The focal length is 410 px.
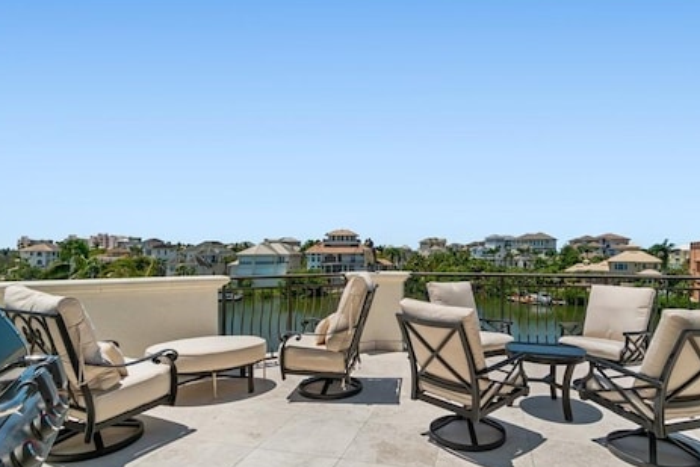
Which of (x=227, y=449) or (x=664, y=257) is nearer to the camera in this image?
(x=227, y=449)

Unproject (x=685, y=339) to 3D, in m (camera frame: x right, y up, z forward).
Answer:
(2.13, -0.68, 2.37)

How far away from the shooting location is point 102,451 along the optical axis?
3057 millimetres

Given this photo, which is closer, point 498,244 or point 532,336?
point 532,336

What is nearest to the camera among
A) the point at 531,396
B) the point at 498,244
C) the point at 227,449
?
the point at 227,449

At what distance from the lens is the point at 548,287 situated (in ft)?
19.0

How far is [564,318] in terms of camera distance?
5.93 m

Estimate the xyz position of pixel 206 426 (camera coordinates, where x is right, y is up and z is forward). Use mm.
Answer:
(-1168, -1619, 3487)

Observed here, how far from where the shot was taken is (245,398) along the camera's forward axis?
4192 millimetres

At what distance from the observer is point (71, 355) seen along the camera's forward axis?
9.65 ft

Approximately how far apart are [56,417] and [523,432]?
10.2ft

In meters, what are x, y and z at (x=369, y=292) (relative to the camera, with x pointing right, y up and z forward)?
(0.22, -0.62, 4.18)

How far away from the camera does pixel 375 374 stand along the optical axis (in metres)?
4.91

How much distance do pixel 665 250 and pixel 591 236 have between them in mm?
22052

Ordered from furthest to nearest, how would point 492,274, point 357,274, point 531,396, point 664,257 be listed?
point 664,257 → point 492,274 → point 357,274 → point 531,396

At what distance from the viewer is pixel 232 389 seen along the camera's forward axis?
4.50 meters

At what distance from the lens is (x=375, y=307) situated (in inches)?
235

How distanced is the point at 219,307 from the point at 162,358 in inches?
65.6

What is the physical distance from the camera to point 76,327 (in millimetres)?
2985

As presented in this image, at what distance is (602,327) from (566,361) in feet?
4.81

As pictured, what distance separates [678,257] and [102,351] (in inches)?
2425

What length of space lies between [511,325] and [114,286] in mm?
4772
